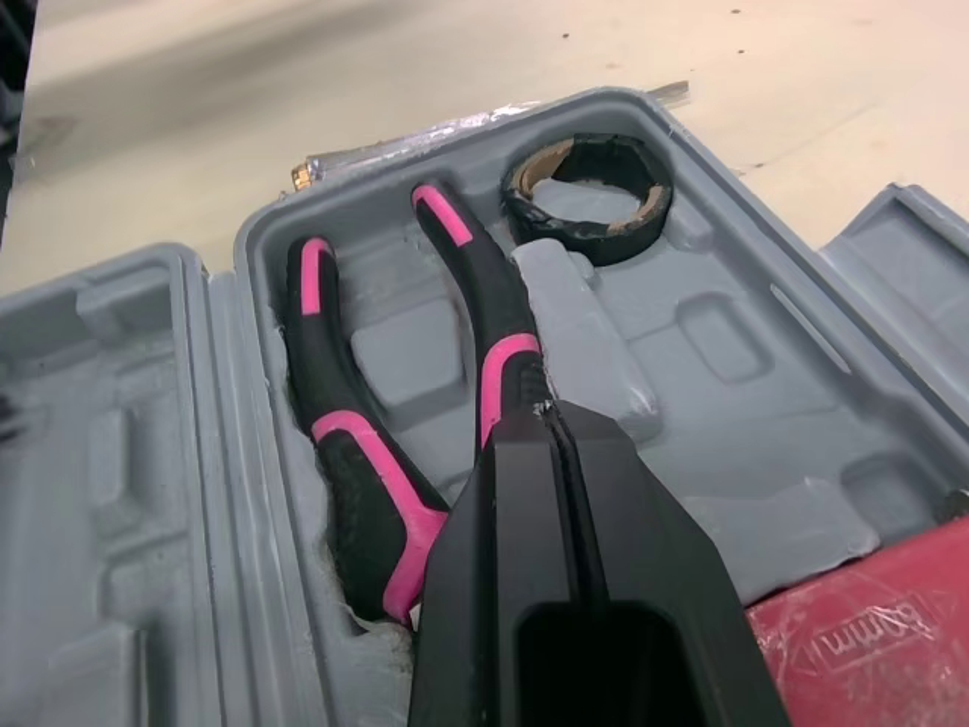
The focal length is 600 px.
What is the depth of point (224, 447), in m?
0.122
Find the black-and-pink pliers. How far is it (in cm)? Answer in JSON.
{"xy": [388, 511], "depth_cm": 10.8}
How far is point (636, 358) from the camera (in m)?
0.131
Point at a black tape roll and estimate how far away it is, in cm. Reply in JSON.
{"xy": [613, 159], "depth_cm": 16.1}
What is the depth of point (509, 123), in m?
0.163
